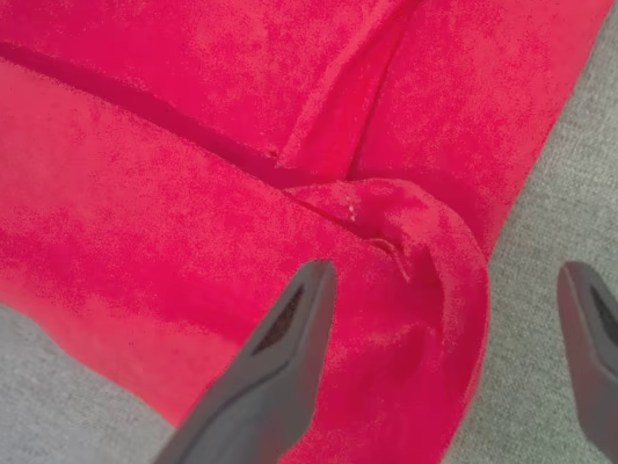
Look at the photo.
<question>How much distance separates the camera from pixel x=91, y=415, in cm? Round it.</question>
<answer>19 cm.</answer>
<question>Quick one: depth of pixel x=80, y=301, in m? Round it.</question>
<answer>0.17 m.</answer>
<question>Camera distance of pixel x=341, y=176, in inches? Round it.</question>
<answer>6 in.</answer>
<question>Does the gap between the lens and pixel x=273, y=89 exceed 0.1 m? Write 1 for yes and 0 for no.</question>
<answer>1</answer>
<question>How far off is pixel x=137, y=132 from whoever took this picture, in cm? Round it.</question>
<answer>16 cm.</answer>
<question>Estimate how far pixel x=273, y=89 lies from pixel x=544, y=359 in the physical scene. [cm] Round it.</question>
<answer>10 cm.</answer>
